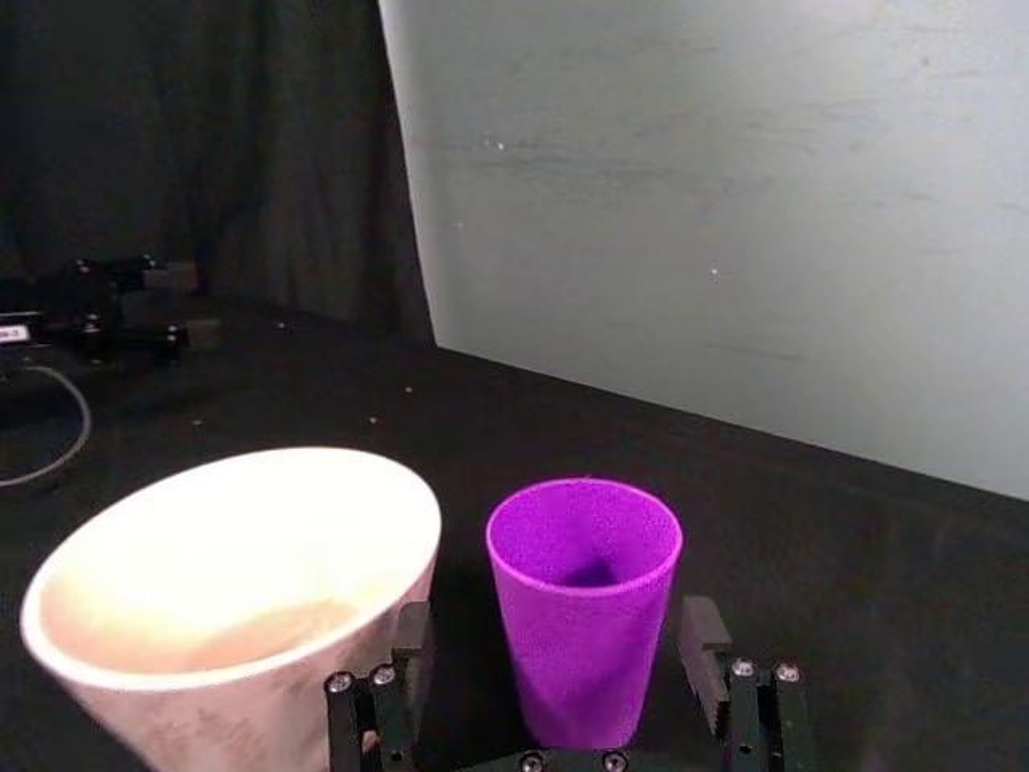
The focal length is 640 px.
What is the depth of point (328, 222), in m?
0.946
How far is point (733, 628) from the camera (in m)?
0.292
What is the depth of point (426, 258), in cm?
105.7
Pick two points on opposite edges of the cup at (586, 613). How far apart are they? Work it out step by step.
True span: about 5.2 cm
Opposite edges: (502, 613), (664, 613)
Span in the image = 664 - 502 = 162 px
